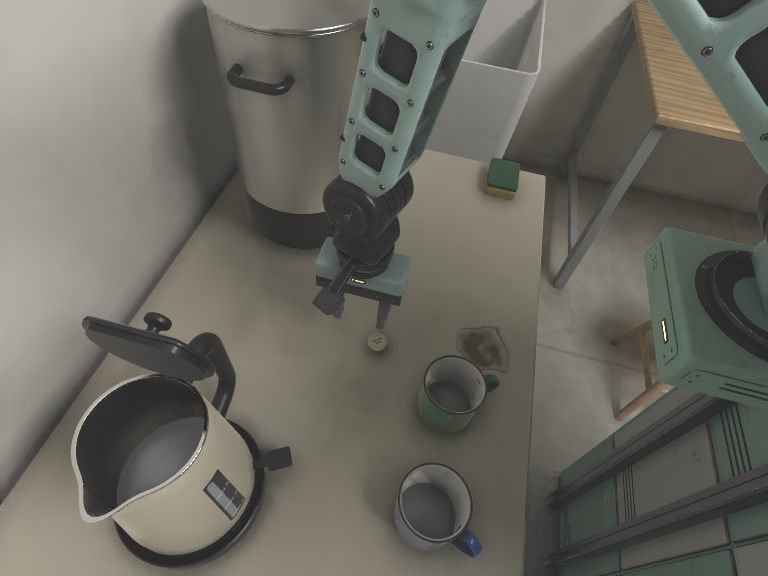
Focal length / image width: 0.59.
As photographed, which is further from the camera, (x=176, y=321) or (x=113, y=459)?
(x=176, y=321)

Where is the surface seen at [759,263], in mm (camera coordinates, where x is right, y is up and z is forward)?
(372, 24, 461)

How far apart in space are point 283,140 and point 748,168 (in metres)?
2.351

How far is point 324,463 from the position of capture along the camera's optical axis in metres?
0.638

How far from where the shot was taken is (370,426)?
2.213 ft

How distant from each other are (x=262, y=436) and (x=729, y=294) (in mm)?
579

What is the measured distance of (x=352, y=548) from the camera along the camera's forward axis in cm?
57.9

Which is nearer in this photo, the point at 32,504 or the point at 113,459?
the point at 113,459

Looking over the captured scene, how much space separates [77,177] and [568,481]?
114.9cm

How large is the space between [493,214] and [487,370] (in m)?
0.366

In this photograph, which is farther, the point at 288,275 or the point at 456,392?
the point at 288,275

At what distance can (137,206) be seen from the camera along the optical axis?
712 mm

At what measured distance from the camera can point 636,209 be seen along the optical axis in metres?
2.246

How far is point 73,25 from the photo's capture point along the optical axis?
0.525 metres

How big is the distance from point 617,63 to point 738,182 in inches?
35.40

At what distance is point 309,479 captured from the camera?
2.047 ft

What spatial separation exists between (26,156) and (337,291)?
36.9 cm

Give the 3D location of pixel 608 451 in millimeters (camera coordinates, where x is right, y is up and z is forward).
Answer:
(491, -357, 1019)

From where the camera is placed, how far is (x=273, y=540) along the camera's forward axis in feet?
1.895

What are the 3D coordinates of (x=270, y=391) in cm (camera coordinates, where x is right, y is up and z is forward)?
(-16.9, -15.4, 69.4)

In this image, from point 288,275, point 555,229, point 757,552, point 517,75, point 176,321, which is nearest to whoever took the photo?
point 757,552

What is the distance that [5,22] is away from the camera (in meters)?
0.451

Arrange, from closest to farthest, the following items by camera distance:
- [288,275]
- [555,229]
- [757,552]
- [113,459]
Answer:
1. [113,459]
2. [757,552]
3. [288,275]
4. [555,229]
